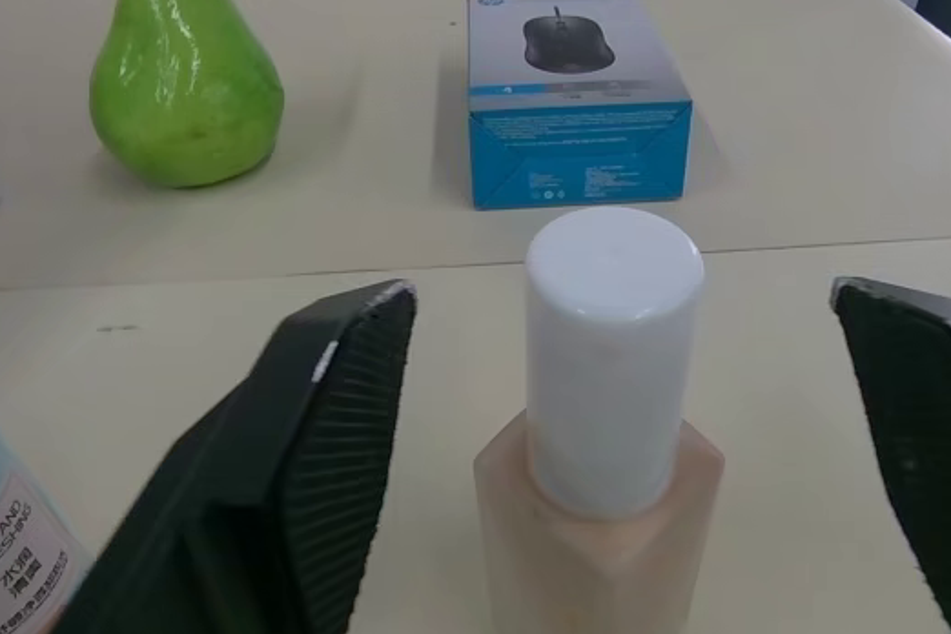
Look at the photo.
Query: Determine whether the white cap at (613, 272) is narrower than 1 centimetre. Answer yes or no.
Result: No.
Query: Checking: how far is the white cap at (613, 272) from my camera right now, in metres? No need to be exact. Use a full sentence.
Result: In camera coordinates, the white cap at (613, 272) has a depth of 0.09 metres.
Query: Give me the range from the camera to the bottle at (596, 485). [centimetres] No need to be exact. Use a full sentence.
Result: The depth of the bottle at (596, 485) is 11 centimetres.
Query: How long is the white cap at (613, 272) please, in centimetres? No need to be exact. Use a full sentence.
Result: The physical length of the white cap at (613, 272) comes to roughly 5 centimetres.
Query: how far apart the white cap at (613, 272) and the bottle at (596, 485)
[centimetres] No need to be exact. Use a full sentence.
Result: The estimated distance from the bottle at (596, 485) to the white cap at (613, 272) is 4 centimetres.
